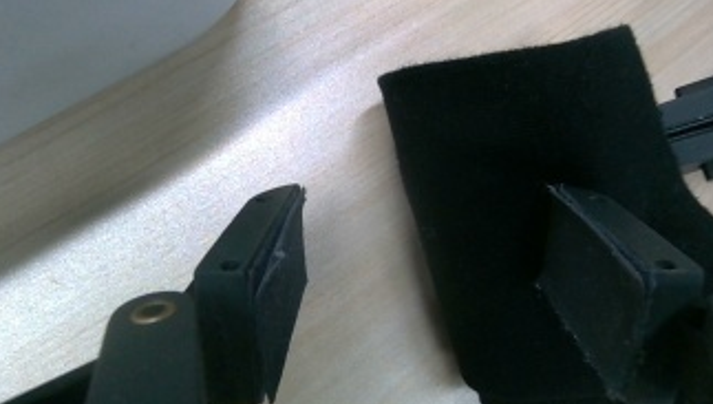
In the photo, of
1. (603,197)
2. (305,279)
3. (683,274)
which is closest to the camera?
(683,274)

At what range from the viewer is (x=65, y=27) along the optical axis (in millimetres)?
83

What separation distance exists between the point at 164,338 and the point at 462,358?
87mm

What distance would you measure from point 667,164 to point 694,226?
1.3 centimetres

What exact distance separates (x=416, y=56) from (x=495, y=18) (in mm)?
33

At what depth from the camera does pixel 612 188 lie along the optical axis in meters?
0.094

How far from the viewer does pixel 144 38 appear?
10.3 centimetres

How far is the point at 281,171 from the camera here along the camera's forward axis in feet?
0.422

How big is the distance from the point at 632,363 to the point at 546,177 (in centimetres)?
4.0

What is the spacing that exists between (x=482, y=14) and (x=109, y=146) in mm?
117

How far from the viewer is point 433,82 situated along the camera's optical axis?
0.340 feet

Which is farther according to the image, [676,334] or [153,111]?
[153,111]

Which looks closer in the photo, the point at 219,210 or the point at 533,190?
the point at 533,190

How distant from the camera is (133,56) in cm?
10.7

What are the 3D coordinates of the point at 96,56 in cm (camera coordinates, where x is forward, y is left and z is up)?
(9.8, 5.2, 2.9)

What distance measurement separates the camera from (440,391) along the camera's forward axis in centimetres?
13.0

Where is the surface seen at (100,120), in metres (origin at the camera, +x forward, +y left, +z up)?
(0.119, 0.062, 0.020)

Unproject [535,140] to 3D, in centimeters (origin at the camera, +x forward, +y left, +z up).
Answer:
(9.6, -3.7, 1.3)

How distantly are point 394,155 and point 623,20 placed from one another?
10.6 cm

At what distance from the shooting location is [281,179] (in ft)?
0.421

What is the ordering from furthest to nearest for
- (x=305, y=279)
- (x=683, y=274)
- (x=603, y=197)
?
(x=305, y=279) → (x=603, y=197) → (x=683, y=274)

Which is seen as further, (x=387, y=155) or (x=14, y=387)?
(x=387, y=155)

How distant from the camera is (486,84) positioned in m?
0.102
